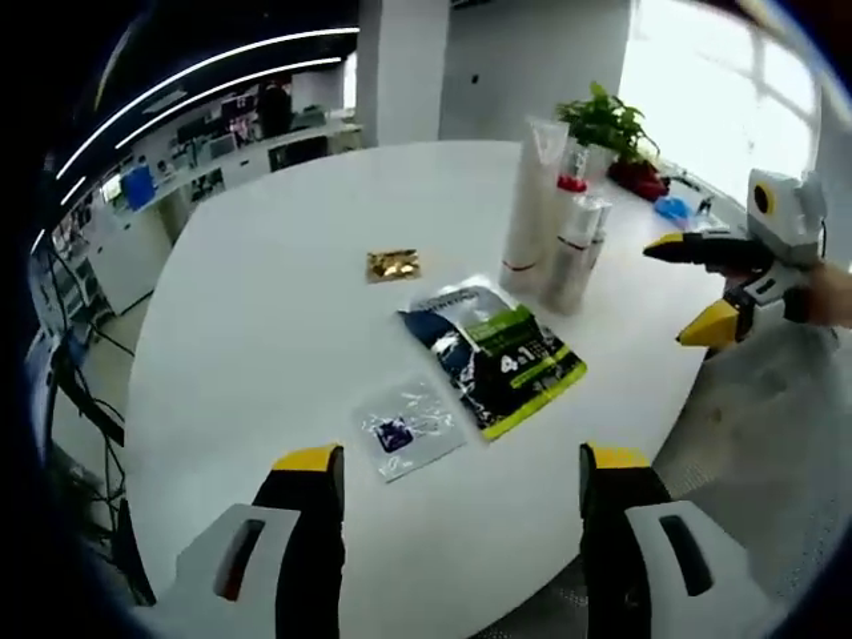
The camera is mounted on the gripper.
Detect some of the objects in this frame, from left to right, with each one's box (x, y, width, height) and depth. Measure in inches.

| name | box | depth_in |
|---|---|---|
| clear plastic packet | [355, 378, 111, 104] | 7.6 |
| gold foil packet | [366, 249, 55, 35] | 12.9 |
| clear plastic packet | [399, 276, 188, 165] | 9.1 |
| white tube | [499, 117, 69, 176] | 7.6 |
| clear bottle | [540, 196, 64, 118] | 10.0 |
| green potted plant | [556, 83, 103, 97] | 25.3 |
| blue plastic object | [654, 196, 41, 33] | 23.4 |

